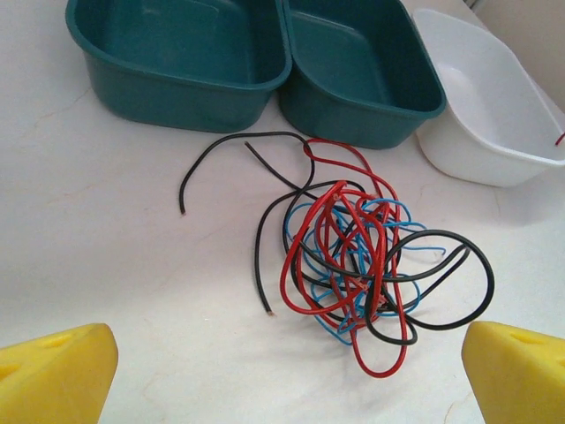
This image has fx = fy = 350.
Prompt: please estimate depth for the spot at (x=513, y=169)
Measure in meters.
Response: about 0.356 metres

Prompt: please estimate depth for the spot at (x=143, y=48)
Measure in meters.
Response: about 0.327 metres

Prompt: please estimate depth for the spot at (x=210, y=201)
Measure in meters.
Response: about 0.268 metres

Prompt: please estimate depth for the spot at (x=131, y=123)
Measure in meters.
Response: about 0.281 metres

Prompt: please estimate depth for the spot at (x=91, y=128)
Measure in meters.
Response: about 0.267 metres

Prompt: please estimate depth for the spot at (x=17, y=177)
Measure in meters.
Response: about 0.229 metres

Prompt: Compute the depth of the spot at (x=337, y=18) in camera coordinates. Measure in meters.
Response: about 0.459 metres

